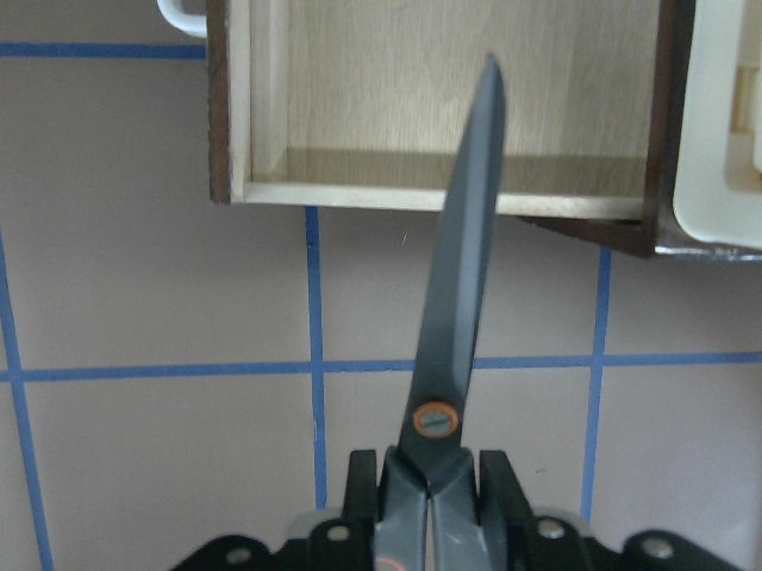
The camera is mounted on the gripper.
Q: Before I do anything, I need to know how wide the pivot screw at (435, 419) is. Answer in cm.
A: 1.1 centimeters
